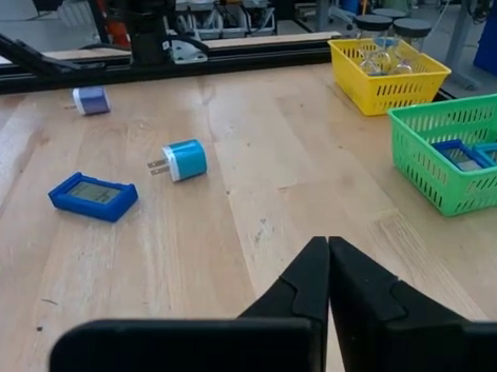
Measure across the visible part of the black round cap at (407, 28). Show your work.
Physical size ~ 4.2 cm
Opposite edges: (394, 28), (431, 28)
Size in the image = 431 - 394 = 37 px
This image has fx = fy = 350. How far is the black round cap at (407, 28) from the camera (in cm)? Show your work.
Distance from the camera = focal length * physical size / size in the image = 350 * 4.2 / 37 = 39.7 cm
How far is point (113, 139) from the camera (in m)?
0.388
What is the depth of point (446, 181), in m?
0.271
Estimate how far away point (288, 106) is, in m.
0.458
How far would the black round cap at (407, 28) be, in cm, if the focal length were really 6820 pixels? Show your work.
Distance from the camera = focal length * physical size / size in the image = 6820 * 4.2 / 37 = 774.2 cm
